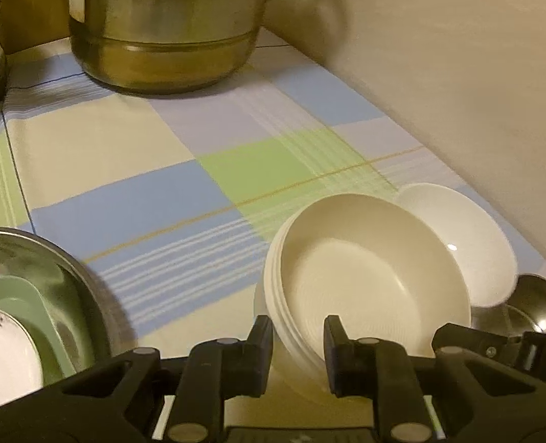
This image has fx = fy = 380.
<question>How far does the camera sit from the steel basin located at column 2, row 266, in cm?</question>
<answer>The steel basin located at column 2, row 266 sits 22.7 cm from the camera.</answer>
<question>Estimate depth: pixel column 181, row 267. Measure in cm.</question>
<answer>The depth of pixel column 181, row 267 is 28.7 cm.</answer>
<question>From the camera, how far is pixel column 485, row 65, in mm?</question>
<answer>In camera coordinates, pixel column 485, row 65 has a depth of 388 mm.</answer>
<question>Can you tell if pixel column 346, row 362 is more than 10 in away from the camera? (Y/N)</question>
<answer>N</answer>
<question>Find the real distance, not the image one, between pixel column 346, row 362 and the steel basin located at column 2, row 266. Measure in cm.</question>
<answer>The distance from pixel column 346, row 362 to the steel basin located at column 2, row 266 is 25.1 cm.</answer>
